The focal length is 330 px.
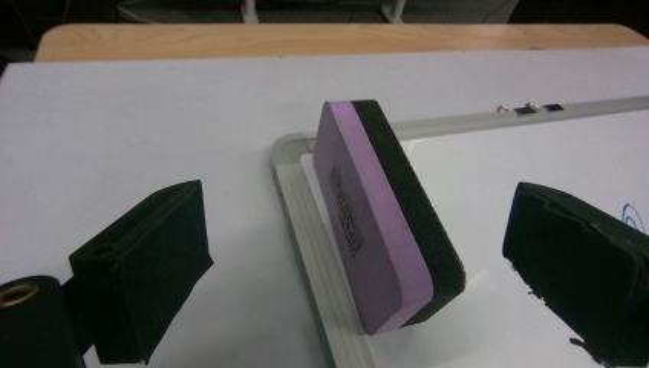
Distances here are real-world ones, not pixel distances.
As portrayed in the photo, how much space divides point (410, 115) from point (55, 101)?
0.845 feet

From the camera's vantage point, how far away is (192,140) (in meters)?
0.220

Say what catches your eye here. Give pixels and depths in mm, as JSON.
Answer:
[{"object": "eraser", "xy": [383, 223], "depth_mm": 128}]

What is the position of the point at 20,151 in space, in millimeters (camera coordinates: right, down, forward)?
(-181, -20, 196)

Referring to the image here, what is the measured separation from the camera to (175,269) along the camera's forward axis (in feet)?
0.253

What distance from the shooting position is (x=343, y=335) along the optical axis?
0.490 feet

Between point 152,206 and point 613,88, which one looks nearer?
point 152,206

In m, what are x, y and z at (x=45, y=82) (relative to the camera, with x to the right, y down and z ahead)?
(-0.199, -0.073, 0.234)

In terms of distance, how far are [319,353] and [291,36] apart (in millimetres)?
316

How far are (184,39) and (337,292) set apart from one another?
0.964 feet

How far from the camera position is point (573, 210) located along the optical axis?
7.2 centimetres

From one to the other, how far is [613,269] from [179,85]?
269mm

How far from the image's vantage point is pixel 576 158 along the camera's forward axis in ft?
0.836

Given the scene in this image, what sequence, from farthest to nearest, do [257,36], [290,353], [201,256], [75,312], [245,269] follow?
[257,36], [245,269], [290,353], [201,256], [75,312]

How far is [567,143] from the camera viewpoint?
26.5 centimetres

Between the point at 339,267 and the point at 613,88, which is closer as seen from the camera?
the point at 339,267

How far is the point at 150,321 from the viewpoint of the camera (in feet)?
0.223

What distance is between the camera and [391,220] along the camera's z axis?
0.425ft
